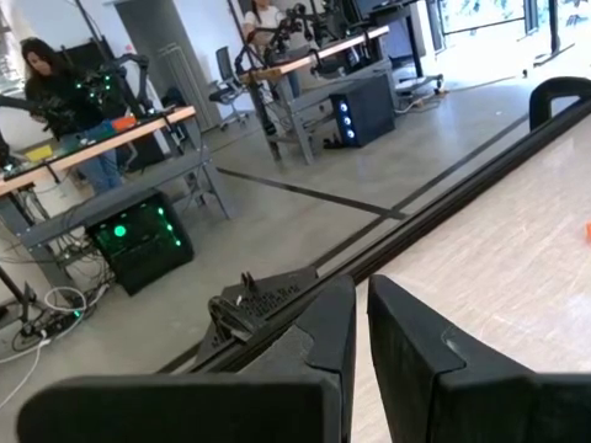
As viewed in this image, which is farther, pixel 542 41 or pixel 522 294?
pixel 542 41

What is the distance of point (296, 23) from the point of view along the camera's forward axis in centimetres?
278.8

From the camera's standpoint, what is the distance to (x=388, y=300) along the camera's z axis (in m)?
0.09

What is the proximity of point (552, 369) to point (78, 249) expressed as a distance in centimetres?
280.5

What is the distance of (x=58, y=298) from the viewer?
244.6 centimetres

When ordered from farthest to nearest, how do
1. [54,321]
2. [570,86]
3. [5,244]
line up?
[5,244]
[54,321]
[570,86]

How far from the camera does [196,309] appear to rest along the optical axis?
5.996 feet

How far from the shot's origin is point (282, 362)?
6.1 centimetres

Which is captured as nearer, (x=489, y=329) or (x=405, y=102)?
(x=489, y=329)

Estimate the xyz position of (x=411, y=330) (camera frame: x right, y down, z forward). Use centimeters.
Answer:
(2.1, 2.0, 7.1)

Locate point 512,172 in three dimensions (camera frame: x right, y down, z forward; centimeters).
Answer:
(28.3, -6.3, 49.9)

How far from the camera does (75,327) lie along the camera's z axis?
2.06 meters

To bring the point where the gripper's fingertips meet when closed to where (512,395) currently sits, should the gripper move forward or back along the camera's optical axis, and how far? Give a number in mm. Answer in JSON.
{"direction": "back", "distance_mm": 72}

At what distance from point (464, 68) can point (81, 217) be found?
3.51 m

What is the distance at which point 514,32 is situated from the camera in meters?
3.54

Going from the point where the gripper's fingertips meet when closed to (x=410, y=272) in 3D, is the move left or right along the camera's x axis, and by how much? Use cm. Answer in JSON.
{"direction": "right", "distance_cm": 9.5}

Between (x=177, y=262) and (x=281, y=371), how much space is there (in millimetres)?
2415

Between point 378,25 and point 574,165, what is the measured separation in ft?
9.86

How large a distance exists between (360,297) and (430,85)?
13.106 feet

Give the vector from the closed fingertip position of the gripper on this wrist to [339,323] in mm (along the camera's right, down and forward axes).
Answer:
(-9, -1, -33)

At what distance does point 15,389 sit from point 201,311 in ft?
2.72

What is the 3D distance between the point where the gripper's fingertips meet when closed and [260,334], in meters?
0.24

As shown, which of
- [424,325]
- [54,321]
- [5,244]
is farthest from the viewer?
[5,244]

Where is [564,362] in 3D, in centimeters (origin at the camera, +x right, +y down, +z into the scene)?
(17.1, 9.0, 23.9)

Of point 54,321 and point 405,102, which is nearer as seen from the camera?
point 54,321

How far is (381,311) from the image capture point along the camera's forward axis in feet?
0.28

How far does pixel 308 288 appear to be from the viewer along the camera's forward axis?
1.214ft
